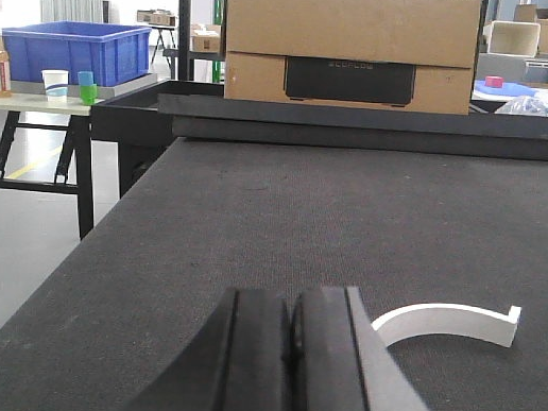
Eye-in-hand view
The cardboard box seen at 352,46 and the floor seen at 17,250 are 178.9 centimeters apart.
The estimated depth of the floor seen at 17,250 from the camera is 218.5 centimeters.
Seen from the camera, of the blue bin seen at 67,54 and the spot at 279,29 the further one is the blue bin seen at 67,54.
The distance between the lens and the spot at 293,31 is 90.8 centimeters.
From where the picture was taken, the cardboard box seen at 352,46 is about 91.4 centimeters away.
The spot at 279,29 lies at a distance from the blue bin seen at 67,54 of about 76.8 centimeters.
